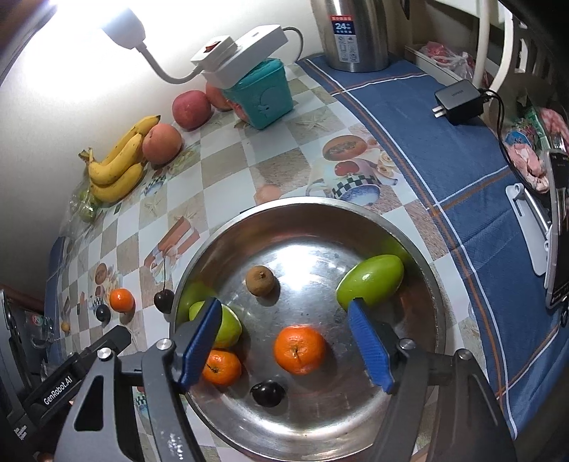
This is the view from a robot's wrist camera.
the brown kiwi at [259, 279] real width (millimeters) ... 26
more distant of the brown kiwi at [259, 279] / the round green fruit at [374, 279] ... brown kiwi
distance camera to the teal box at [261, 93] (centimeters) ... 22.8
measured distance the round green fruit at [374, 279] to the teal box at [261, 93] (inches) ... 9.8
